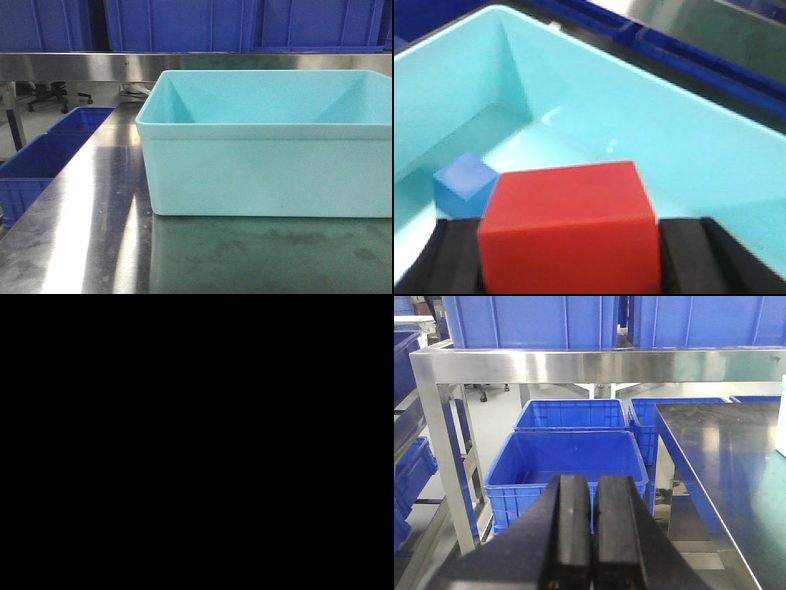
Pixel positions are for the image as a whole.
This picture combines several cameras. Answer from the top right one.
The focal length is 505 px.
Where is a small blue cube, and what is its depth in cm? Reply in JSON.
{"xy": [466, 183], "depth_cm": 36.4}
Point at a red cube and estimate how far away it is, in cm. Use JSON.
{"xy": [567, 214], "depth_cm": 9.7}
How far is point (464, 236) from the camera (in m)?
0.103
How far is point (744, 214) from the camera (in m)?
0.389
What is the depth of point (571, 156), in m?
0.443
